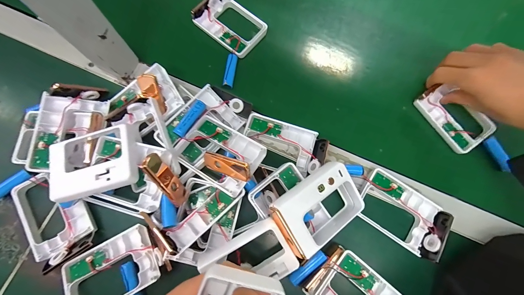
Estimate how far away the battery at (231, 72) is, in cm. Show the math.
Opposite edges: (233, 53), (227, 86)
Real size: about 4.7 cm
Apparent size = sqrt((233 - 227)^2 + (86 - 53)^2) = 34 px
Focal length: about 230 px
Depth = focal length * real size / apparent size = 230 * 4.7 / 34 = 31.8 cm
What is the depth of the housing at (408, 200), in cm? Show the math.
Opposite edges: (363, 187), (445, 243)
Real size: about 12.4 cm
Apparent size = sqrt((445 - 363)^2 + (243 - 187)^2) = 99 px
Depth = focal length * real size / apparent size = 230 * 12.4 / 99 = 28.8 cm
